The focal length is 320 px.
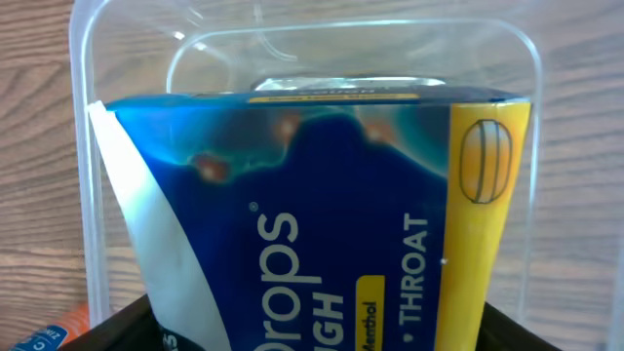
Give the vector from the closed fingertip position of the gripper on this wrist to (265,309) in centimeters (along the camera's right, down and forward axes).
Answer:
(-0.9, -0.7, -3.1)

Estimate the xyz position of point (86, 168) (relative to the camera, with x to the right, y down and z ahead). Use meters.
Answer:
(-0.147, -0.004, 0.206)

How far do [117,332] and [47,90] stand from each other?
0.705ft

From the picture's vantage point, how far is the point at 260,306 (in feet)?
0.211

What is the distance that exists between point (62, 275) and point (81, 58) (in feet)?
0.489

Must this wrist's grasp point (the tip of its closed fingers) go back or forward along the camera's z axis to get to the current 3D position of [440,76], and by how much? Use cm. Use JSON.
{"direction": "forward", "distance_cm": 6.6}

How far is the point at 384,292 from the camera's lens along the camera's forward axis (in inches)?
2.41

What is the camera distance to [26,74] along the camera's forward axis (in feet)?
0.675

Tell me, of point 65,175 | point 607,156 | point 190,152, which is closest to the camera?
point 190,152

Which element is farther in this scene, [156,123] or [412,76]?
[412,76]

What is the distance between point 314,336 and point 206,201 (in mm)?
35

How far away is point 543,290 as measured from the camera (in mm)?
164

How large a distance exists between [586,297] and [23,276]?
35.6cm

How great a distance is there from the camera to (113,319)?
0.212 feet

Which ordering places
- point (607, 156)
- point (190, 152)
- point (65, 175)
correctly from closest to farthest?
point (190, 152), point (607, 156), point (65, 175)

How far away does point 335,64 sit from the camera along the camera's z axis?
16.9 centimetres

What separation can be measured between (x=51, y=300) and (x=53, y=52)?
0.567 ft

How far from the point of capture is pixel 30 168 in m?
0.215

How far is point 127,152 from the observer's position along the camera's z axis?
0.206 ft

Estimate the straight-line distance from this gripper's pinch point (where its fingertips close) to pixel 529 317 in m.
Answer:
0.144

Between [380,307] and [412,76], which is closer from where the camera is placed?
[380,307]

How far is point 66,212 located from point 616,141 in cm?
32.1

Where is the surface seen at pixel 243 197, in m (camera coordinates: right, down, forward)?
(-0.013, 0.004, 0.061)

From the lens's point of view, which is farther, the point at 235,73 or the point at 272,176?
the point at 235,73

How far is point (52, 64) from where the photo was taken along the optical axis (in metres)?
0.201

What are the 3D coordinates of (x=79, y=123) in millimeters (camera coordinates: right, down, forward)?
(-149, -33, 203)

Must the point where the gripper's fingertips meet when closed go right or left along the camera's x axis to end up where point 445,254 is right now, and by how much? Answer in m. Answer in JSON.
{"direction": "right", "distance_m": 0.026}
